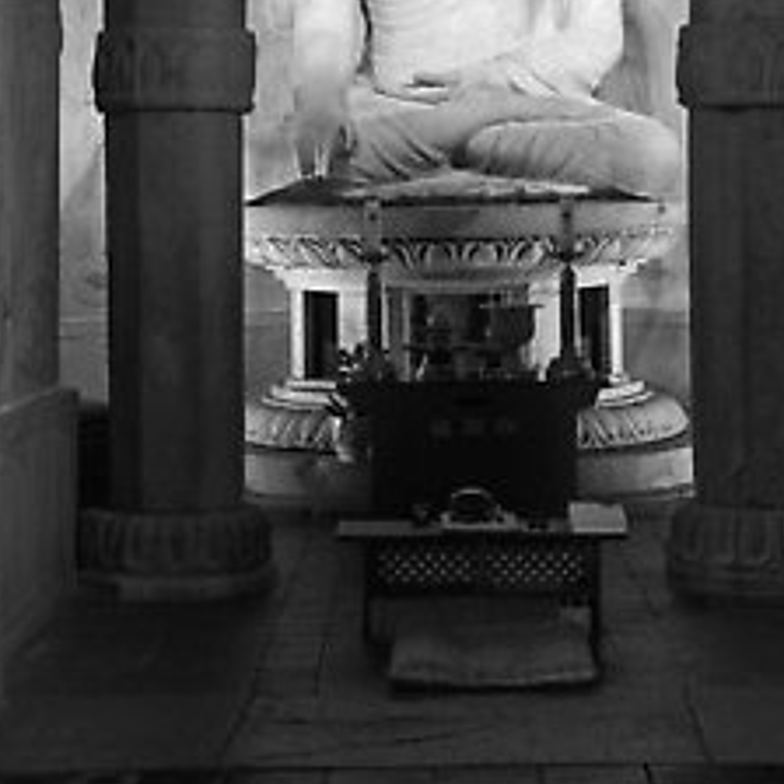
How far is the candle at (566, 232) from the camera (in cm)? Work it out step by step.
Edge pixels: (570, 194), (565, 262)
True span ≈ 22.6 cm
Span in the image = sqrt((570 - 565)^2 + (262 - 194)^2) = 68 px
Focal length ≈ 2330 px
Depth = focal length * true span / span in the image = 2330 * 22.6 / 68 = 774.4 cm
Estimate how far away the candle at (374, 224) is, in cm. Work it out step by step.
Edge pixels: (373, 196), (373, 258)
True span ≈ 20.5 cm
Span in the image = 258 - 196 = 62 px
Depth = focal length * true span / span in the image = 2330 * 20.5 / 62 = 770.4 cm
